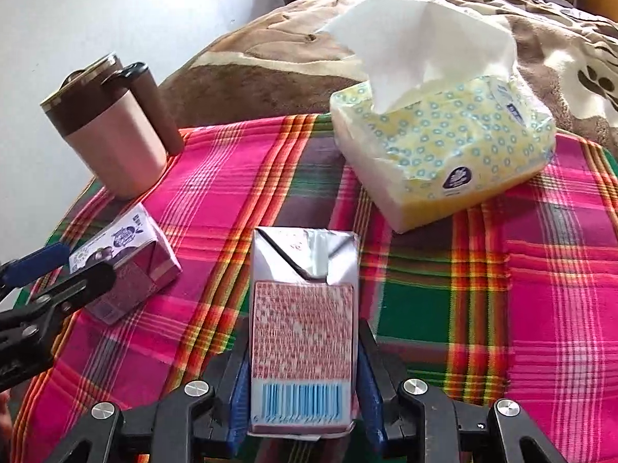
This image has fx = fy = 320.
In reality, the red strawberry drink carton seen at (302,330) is 3.3 centimetres wide.
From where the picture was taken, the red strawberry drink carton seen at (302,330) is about 9.5 centimetres away.
